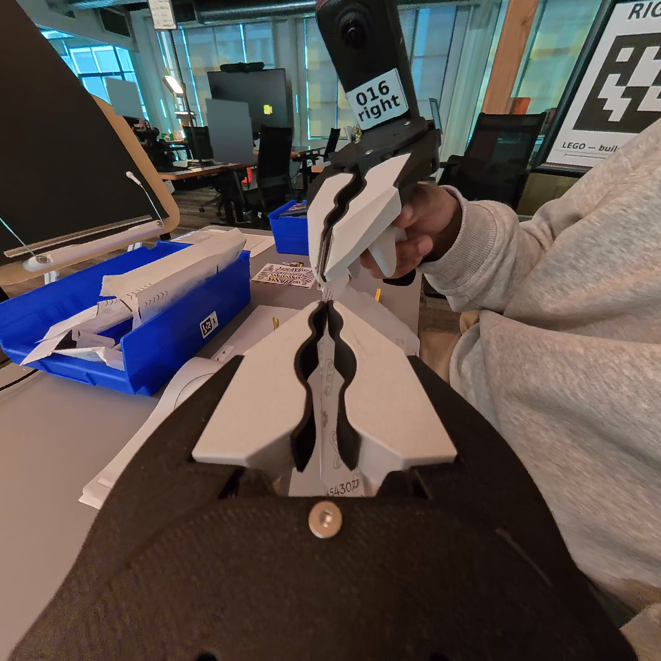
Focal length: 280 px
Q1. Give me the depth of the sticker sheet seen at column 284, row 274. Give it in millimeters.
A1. 673 mm, roughly.

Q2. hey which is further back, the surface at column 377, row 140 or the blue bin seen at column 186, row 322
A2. The blue bin seen at column 186, row 322 is the farther one.

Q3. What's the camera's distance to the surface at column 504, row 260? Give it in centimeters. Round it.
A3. It's 29 cm away.

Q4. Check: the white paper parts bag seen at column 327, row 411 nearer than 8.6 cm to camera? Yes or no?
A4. no

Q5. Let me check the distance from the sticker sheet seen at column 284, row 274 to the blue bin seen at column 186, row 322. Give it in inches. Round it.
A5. Estimated: 13 in.

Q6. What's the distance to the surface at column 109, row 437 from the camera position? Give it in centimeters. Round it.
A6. Its depth is about 32 cm.

